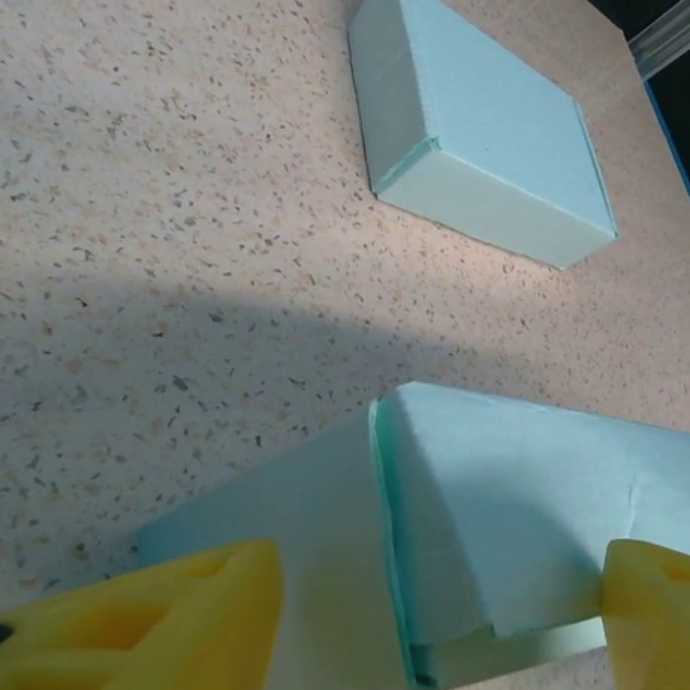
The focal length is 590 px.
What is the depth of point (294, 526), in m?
0.11
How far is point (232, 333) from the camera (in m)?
0.19
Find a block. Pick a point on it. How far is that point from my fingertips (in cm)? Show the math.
Where the fingertips would meet: pixel (438, 572), depth ≈ 9.3 cm
Block: pixel (479, 145), depth ≈ 26.4 cm
Ahead = object depth - fingertip depth = 26.4 - 9.3 = 17.1 cm
Right of the fingertips ≈ 2.1 cm
Down from the fingertips ≈ -13.1 cm
Total distance = √(ahead² + right² + down²) = √(17.1² + 2.1² + (-13.1)²) = 21.6 cm
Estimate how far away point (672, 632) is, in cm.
6.6
